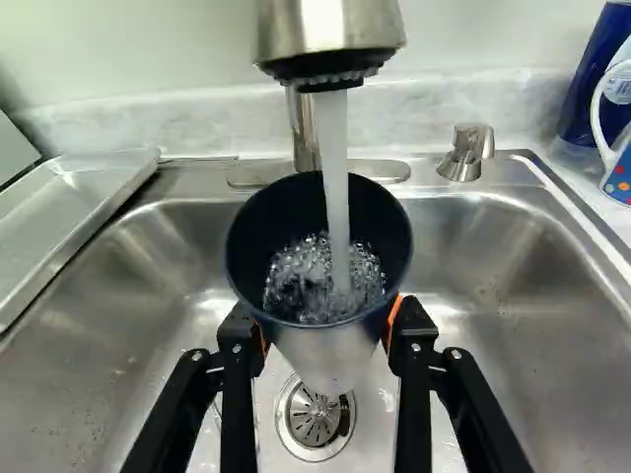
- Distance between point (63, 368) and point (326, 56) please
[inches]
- 15.7 in.
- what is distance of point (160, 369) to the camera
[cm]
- 35.6 cm.
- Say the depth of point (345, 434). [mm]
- 309 mm.
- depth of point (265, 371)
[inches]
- 14.5 in.
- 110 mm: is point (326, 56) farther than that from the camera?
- No.
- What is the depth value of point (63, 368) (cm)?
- 25.6 cm.
